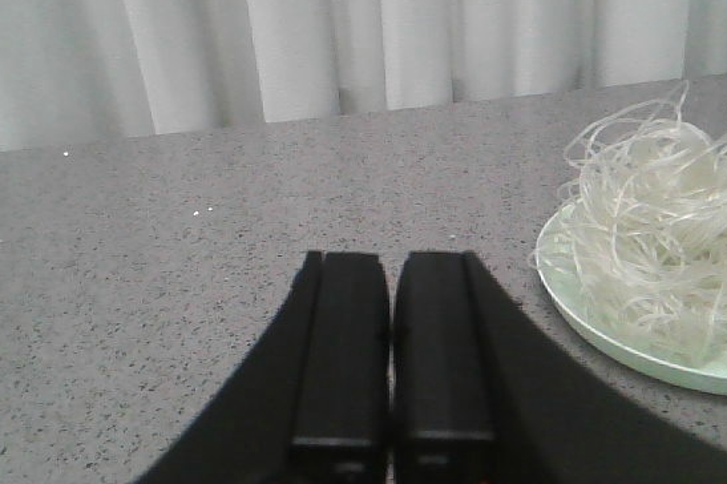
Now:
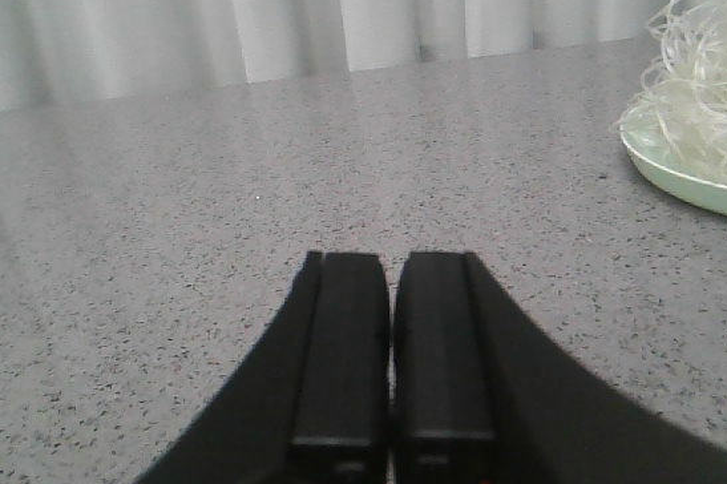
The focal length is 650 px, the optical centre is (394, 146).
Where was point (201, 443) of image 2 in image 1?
on the gripper
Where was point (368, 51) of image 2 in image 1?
[286, 103]
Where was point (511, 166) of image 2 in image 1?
hidden
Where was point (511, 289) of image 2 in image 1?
hidden
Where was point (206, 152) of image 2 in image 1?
[112, 248]
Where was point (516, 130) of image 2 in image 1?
[437, 229]
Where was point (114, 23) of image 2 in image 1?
[3, 71]
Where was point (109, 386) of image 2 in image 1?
out of view
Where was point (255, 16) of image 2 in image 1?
[163, 67]
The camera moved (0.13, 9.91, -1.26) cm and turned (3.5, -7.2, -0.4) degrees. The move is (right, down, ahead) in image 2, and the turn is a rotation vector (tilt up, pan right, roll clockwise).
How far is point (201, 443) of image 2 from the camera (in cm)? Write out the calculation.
In image 1: it moves with the camera, so can't triangulate
Estimated depth ≈ 6.6 cm
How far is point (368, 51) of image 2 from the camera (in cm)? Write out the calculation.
In image 1: (286, 103)
Lens distortion: small
Without the rotation = (286, 103) rotated by (-3.5, 7.2, 0.4) degrees = (369, 143)
Disparity in y = 143 - 51 = 92 px
Pixels from centre = 143 - 146 = -3 px
Depth = (focal length · move down - pixels from centre · move ahead) / disparity = (650 · 9.91 - (-3) · (-1.26)) / 92 = (6441.5 - 3.78) / 92 = 6437.72 / 92 = 70.0 cm
